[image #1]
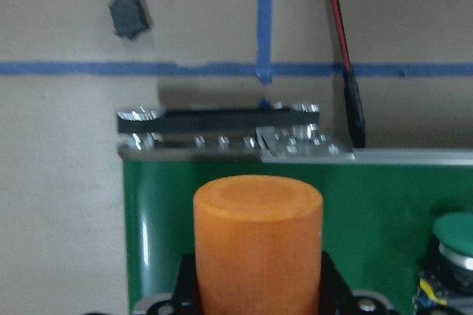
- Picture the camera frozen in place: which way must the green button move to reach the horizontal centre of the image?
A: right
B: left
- B
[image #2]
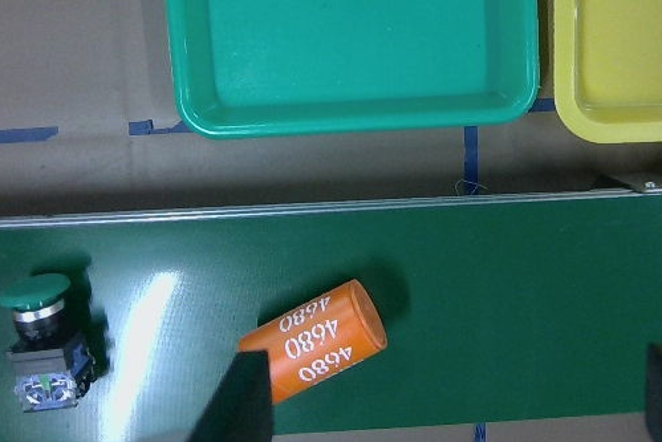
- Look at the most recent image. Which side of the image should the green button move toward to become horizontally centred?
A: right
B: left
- A
